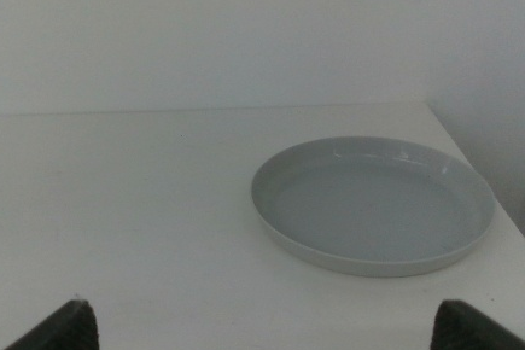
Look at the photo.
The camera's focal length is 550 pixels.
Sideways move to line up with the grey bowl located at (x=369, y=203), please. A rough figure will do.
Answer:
That's 0.10 metres to the right.
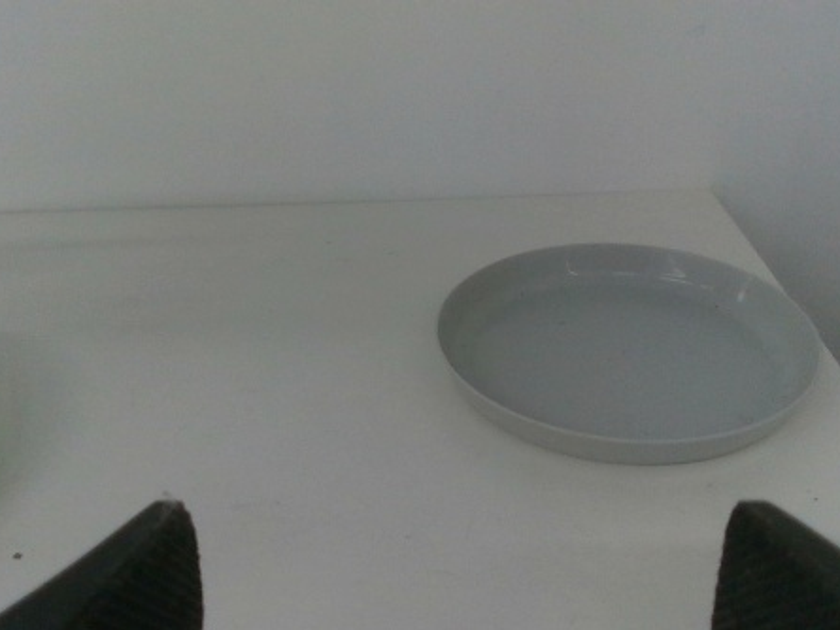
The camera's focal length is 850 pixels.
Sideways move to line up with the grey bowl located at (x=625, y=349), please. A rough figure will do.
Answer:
That's 0.10 metres to the right.
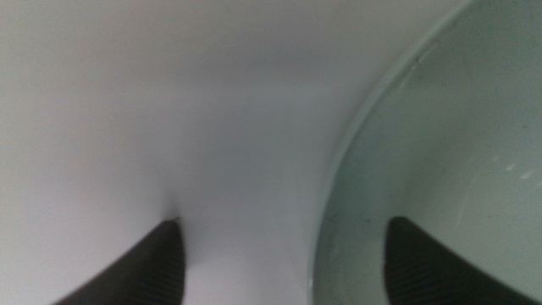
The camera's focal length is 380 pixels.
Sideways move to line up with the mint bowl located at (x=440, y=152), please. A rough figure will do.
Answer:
That's 0.05 metres to the right.
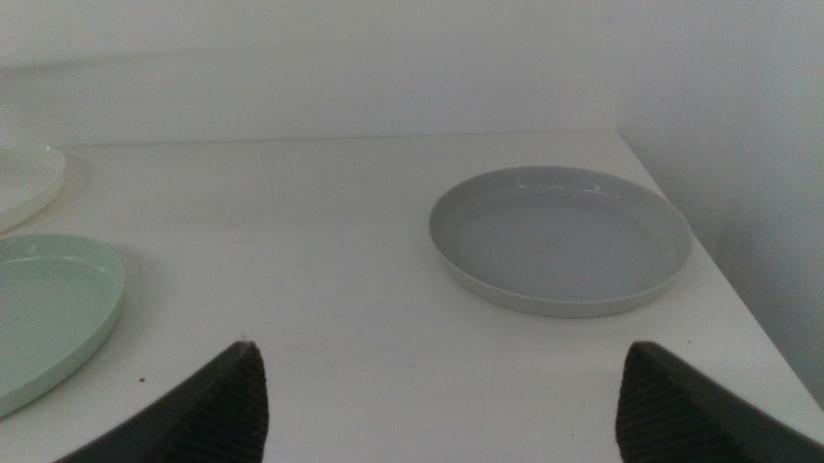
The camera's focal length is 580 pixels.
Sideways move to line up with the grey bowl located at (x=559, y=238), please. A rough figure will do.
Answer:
That's 0.10 metres to the right.
